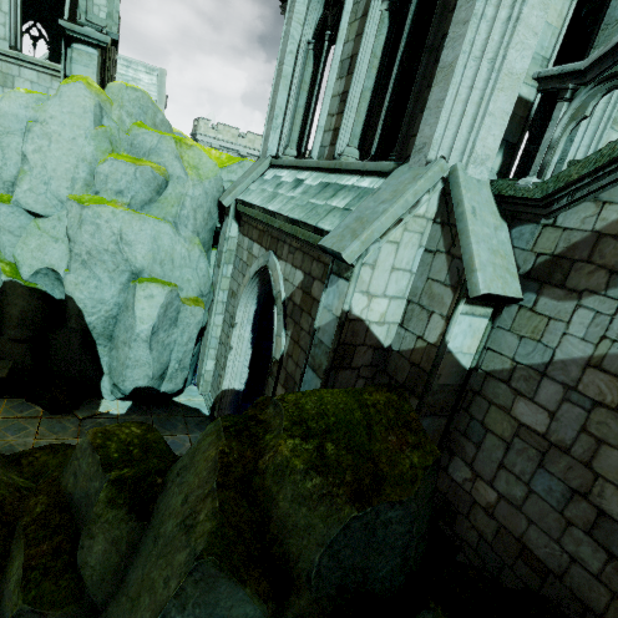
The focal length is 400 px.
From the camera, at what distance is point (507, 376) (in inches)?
209

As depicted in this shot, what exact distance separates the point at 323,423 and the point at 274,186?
7.02 metres

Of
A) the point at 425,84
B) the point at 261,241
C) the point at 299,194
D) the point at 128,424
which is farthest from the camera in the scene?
the point at 261,241

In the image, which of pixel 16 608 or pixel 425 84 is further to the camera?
pixel 425 84

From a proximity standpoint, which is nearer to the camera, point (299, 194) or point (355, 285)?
point (355, 285)

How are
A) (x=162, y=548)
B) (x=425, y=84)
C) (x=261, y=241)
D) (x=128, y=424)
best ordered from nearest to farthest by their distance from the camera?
(x=162, y=548) < (x=128, y=424) < (x=425, y=84) < (x=261, y=241)

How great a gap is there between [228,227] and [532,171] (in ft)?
26.2

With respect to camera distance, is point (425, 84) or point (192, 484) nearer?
point (192, 484)

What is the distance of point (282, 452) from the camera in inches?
155

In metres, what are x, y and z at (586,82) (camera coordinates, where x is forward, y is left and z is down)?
(4.81, -3.05, -2.49)

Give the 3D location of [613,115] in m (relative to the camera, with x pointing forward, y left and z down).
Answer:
(6.39, -4.45, -2.83)

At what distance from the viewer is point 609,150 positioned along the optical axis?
443cm

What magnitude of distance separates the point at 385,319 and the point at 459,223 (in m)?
1.64

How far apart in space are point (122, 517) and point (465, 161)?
603cm

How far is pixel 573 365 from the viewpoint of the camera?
464 cm

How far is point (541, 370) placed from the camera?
4939 mm

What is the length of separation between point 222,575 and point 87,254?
9066mm

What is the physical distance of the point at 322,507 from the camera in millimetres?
3786

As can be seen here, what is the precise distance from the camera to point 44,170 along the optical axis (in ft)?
33.5

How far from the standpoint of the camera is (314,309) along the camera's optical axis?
7.12 meters

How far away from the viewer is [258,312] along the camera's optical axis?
10911 millimetres

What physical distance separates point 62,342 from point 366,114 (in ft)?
32.3

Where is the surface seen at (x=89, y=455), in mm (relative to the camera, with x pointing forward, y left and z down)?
(4953, 2903, 1929)
